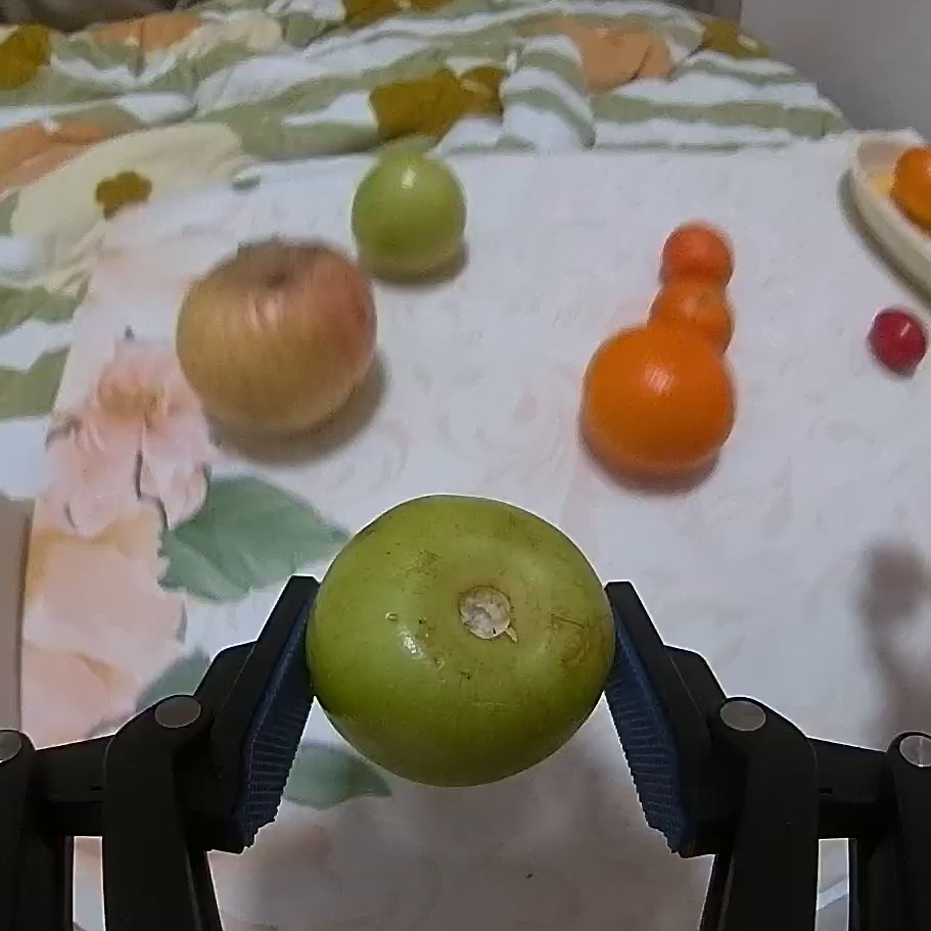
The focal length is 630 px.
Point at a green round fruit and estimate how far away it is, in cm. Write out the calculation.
Location: (407, 200)
Edge pixels: (352, 214), (465, 214)
Size in pixels = 465 - 352 = 113 px
Real size: about 4.9 cm
Distance from the camera = focal length * real size / size in pixels = 630 * 4.9 / 113 = 27.3 cm
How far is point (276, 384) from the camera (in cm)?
19.3
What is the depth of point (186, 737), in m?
0.069
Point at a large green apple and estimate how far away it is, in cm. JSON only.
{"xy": [458, 625], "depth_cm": 8.5}
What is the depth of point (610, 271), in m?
0.293
